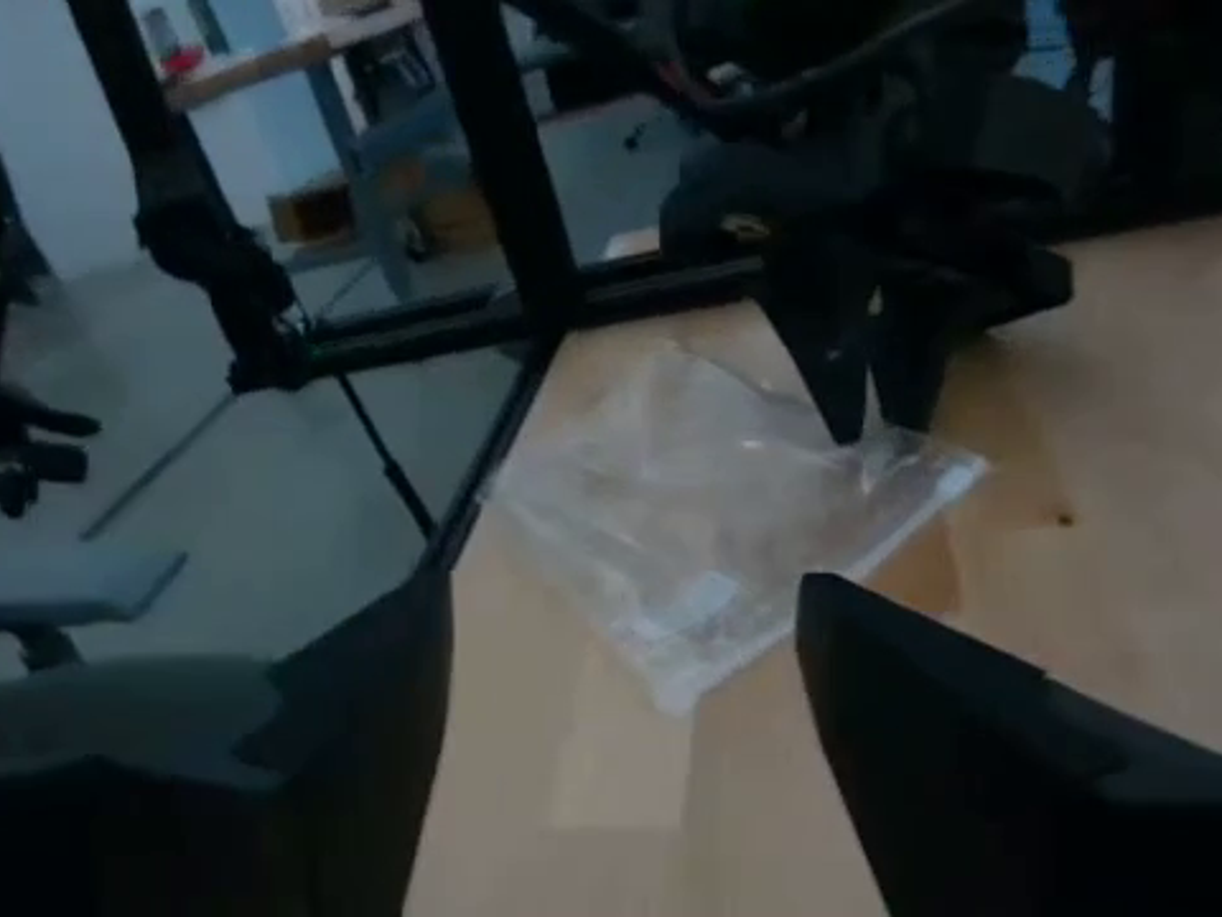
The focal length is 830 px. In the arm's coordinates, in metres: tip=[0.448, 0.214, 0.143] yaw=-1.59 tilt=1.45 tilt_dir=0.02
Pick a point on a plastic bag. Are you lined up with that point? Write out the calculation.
Plastic bag: pixel (693, 497)
Going straight down, the gripper lands: below the picture
Error right in the picture: about 0.018 m
Error up in the picture: about 0.228 m
Picture right, in the arm's axes = (cos(yaw), sin(yaw)) = (cos(-1.59), sin(-1.59)) = (-0.019, -1.000)
Picture up, in the arm's axes = (-sin(yaw), cos(yaw)) = (1.000, -0.019)
Move = error right * picture right + error up * picture up = 0.018 * (-0.019, -1.000) + 0.228 * (1.000, -0.019) = (0.228, -0.022) m
Goal = tip + move = (0.448, 0.214) + (0.228, -0.022) = (0.676, 0.192) m
Distance to move = sqrt(0.228^2 + (-0.022)^2) = 0.229 m
Lined up (within 0.02 m)? 0.229 >= 0.02, so no
